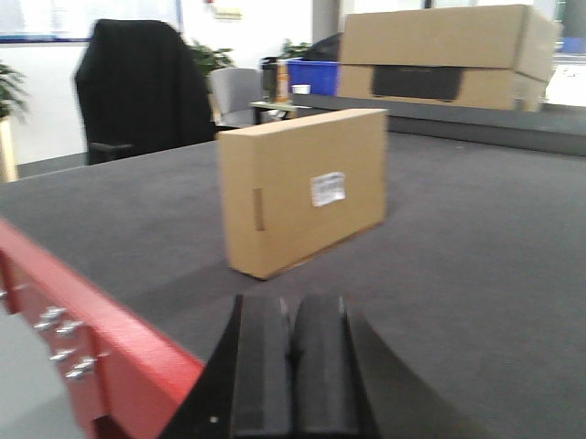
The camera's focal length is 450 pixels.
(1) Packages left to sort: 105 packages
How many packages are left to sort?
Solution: 105 packages
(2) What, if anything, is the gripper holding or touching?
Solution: The gripper does not appear to be holding anything.
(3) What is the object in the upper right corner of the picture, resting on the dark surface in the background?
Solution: A cardboard box
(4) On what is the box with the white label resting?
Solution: On a dark conveyor belt surface
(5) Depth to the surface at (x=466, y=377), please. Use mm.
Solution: ~347mm
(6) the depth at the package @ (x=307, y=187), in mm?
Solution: ~510mm
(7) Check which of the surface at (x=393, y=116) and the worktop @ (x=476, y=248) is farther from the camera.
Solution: the surface at (x=393, y=116)
